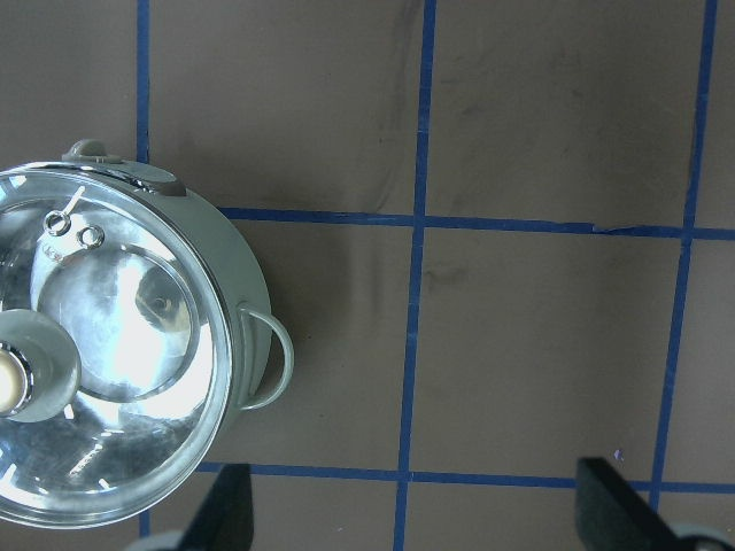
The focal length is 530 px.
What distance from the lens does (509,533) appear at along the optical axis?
50.1 centimetres

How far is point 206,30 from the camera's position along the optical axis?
445mm

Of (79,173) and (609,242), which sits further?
(609,242)

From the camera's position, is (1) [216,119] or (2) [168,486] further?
(1) [216,119]

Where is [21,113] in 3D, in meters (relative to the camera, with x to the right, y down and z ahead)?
(-0.305, -0.137, 0.455)

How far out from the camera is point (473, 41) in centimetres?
44.4

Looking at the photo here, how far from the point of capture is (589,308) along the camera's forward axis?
0.47 meters

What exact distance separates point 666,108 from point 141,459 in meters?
0.50

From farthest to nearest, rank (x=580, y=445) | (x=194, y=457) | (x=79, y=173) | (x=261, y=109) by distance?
(x=580, y=445), (x=261, y=109), (x=194, y=457), (x=79, y=173)

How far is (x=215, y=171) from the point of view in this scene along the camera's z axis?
460mm

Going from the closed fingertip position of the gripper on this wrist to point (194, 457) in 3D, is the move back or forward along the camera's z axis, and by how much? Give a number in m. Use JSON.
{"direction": "forward", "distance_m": 0.198}

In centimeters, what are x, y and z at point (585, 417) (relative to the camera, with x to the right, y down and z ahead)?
(19.3, 13.3, 48.5)

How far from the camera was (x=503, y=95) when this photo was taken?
449mm

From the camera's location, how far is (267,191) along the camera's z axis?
0.46m

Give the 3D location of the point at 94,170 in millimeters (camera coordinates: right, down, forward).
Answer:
(-181, -66, 343)

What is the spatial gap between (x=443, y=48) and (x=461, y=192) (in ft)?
0.40

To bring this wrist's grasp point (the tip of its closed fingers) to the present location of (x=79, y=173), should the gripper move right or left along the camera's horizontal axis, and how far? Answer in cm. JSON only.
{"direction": "left", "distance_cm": 19.6}

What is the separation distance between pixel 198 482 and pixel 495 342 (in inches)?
12.08

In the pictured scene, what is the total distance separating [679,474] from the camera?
0.49m

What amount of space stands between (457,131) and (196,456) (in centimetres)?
32.4

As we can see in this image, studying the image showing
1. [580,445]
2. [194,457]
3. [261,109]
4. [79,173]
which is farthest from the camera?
[580,445]

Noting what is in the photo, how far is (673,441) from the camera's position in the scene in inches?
19.19

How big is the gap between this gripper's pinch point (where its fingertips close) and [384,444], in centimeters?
34.6

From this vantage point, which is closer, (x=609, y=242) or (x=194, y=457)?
(x=194, y=457)

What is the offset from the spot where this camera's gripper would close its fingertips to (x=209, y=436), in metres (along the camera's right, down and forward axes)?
(-0.120, 0.049, 0.191)

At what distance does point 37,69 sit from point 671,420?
64.1 centimetres

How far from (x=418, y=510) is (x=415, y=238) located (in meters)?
0.26
